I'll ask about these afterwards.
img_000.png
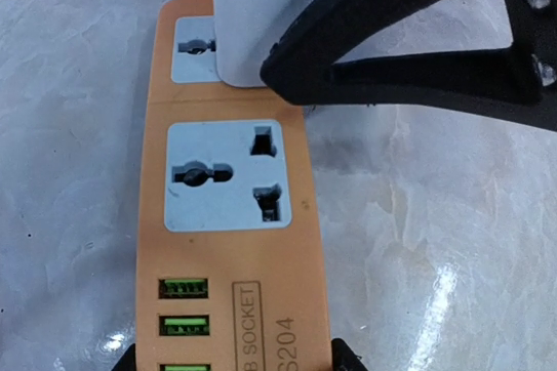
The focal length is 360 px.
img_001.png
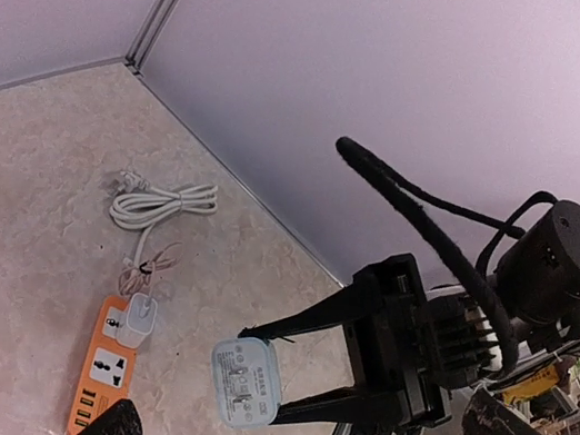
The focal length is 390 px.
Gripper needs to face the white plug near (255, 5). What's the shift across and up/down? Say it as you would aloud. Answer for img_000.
right one centimetre / up nine centimetres
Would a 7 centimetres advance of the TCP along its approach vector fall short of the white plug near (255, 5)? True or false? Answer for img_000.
false
